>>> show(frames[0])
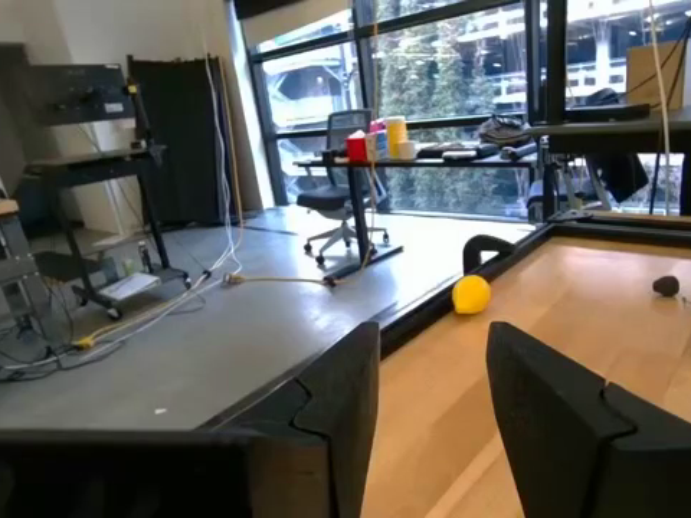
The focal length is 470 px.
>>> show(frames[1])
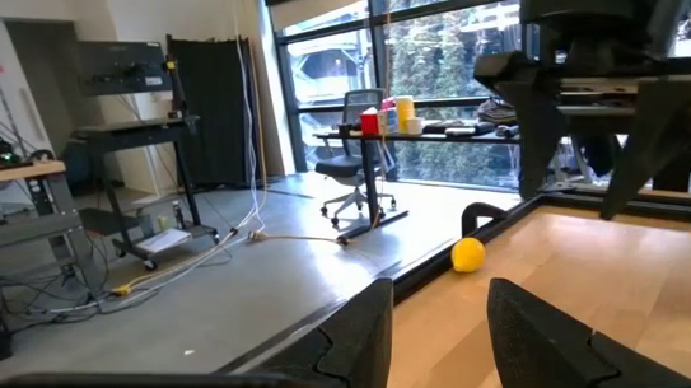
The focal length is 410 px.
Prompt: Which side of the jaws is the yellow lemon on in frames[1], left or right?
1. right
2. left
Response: 1

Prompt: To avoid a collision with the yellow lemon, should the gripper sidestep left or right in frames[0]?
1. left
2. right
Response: 1

